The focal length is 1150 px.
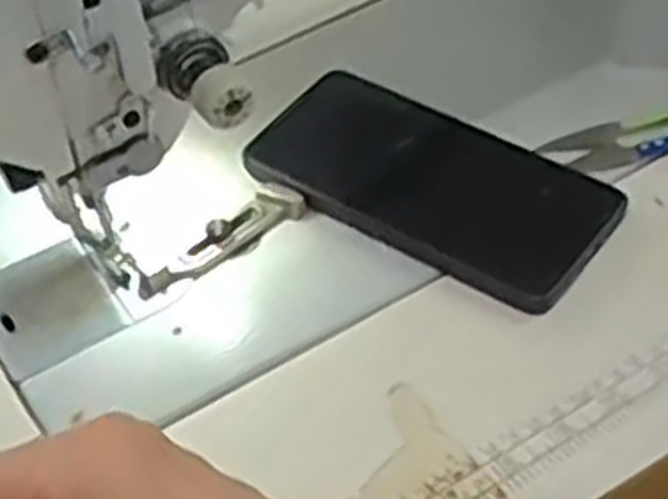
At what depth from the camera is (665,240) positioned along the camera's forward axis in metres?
0.520

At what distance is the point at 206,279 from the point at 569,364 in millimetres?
158

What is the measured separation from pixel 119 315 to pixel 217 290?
0.044 meters

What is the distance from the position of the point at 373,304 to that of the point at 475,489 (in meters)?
0.109

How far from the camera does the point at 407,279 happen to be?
50.0 cm

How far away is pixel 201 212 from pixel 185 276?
0.033m

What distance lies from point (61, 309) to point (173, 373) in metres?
0.060

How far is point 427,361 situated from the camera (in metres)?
0.487

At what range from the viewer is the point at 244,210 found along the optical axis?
1.693 ft

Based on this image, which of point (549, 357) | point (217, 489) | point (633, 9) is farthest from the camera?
point (633, 9)

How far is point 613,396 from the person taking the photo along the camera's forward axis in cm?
44.6

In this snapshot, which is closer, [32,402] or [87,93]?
[87,93]

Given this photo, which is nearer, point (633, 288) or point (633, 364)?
point (633, 364)

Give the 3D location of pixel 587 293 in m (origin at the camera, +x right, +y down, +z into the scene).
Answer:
(0.109, 0.019, 0.502)

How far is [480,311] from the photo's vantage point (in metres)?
0.489

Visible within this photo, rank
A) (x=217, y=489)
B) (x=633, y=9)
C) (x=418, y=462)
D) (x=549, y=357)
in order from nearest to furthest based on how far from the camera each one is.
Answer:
(x=217, y=489), (x=418, y=462), (x=549, y=357), (x=633, y=9)

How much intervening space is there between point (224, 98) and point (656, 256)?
230 mm

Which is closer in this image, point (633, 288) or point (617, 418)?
point (617, 418)

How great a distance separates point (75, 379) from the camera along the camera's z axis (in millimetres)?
468

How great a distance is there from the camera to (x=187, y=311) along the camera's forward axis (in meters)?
0.489

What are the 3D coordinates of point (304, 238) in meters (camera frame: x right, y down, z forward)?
(-0.013, -0.005, 0.514)

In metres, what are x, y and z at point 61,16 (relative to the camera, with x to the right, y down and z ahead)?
(-0.088, -0.075, 0.373)

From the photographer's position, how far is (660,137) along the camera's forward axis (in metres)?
0.540
